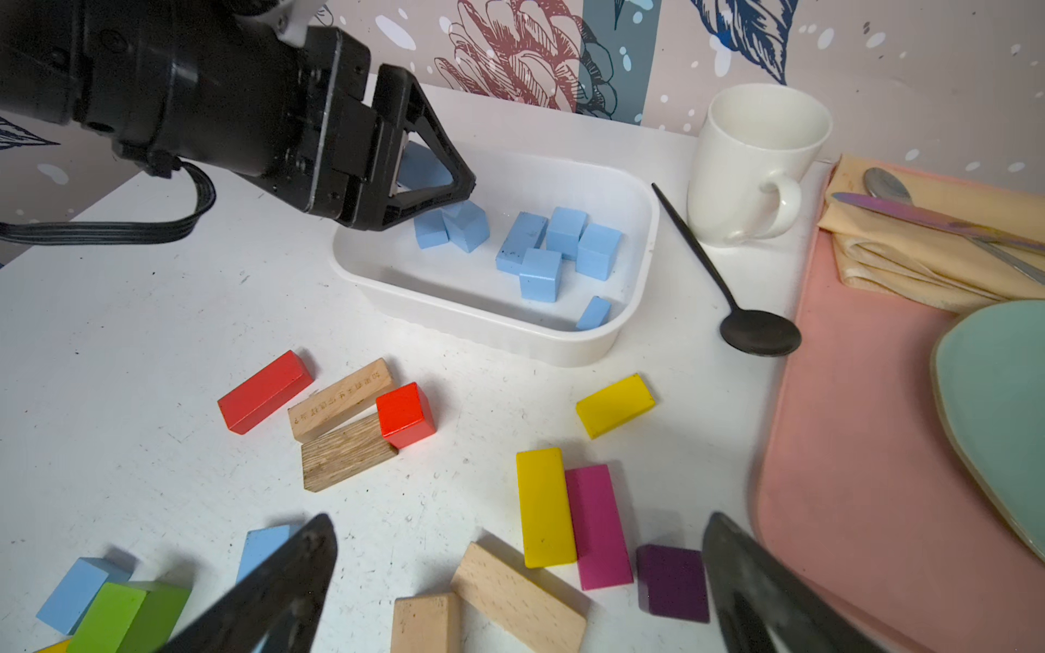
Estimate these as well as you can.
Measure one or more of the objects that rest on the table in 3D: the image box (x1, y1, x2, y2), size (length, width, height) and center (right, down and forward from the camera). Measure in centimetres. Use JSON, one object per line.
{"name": "red block", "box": [376, 383, 437, 449], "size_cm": [3.3, 3.0, 2.9], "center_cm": [-8.0, 6.1, 26.0]}
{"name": "wooden block", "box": [302, 414, 398, 492], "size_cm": [5.8, 3.1, 1.5], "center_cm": [-12.1, 8.3, 25.7]}
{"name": "black spoon", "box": [652, 183, 802, 357], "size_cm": [14.4, 4.2, 2.4], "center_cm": [14.6, -2.6, 29.9]}
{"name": "red block", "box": [218, 351, 313, 435], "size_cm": [6.2, 3.1, 1.5], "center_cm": [-19.8, 4.9, 28.6]}

